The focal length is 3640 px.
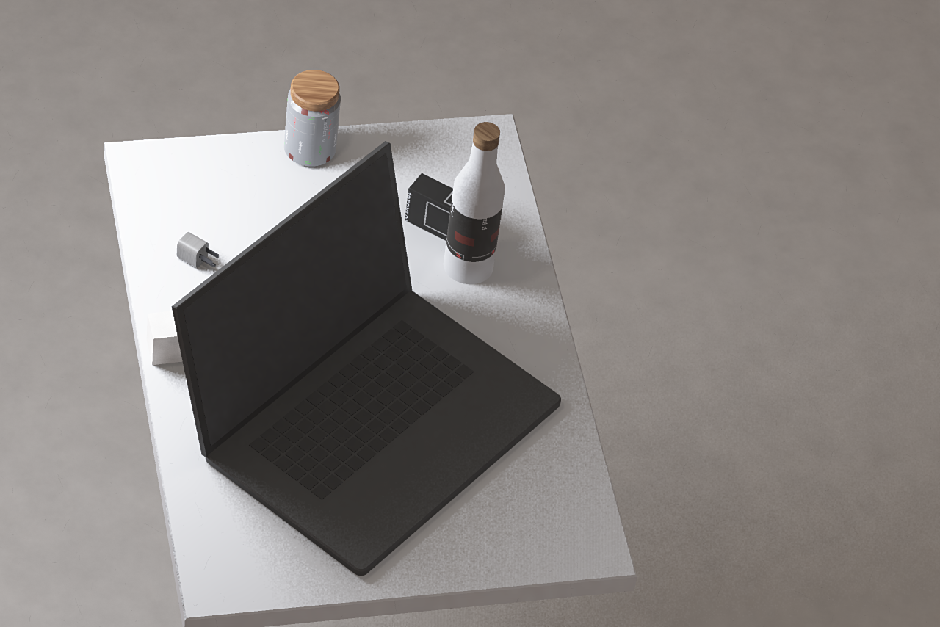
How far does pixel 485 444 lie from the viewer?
13.570ft

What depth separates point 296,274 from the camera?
409.5cm

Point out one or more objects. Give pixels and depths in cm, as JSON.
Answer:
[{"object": "laptop", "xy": [346, 376], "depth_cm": 418.2}, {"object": "bottle", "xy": [476, 211], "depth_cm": 421.3}]

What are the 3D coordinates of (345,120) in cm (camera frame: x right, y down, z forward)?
(-19.6, -30.5, 574.1)

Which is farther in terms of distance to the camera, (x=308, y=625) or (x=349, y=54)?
(x=349, y=54)

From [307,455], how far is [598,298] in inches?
59.24

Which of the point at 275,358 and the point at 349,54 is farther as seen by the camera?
the point at 349,54

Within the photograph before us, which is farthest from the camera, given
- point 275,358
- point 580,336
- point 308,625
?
point 580,336

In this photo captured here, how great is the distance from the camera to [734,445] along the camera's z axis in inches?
211.79

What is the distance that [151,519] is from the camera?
5.188 metres

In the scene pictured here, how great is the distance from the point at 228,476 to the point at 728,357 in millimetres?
1563

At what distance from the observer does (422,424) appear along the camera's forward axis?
414.7cm

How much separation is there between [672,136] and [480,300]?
1545 mm

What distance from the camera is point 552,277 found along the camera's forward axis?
4329mm

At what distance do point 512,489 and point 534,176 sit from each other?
1.640 meters

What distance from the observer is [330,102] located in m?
4.332

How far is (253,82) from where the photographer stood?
577.6cm

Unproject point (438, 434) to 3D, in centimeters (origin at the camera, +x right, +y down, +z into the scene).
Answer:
(-3.6, 13.7, 414.0)
